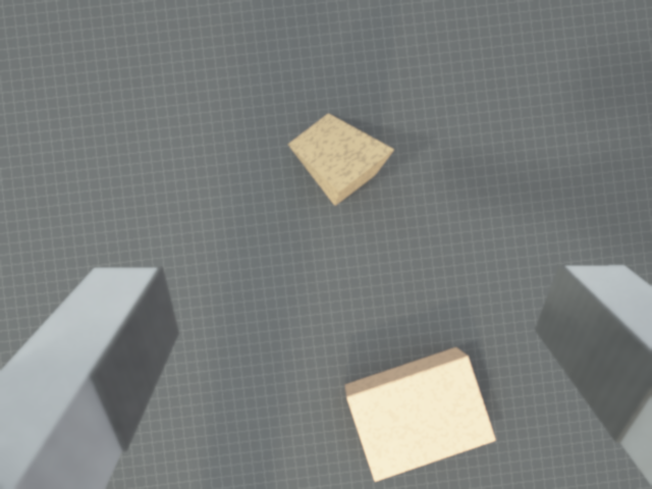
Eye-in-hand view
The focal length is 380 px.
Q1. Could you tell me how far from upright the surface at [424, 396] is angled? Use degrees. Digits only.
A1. 90

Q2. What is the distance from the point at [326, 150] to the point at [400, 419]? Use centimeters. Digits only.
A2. 20.7

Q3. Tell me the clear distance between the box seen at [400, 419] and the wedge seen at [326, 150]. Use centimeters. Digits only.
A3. 14.1

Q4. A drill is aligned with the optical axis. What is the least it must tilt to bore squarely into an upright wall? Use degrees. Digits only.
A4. 89

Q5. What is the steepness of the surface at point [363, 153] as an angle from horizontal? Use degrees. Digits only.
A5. 52

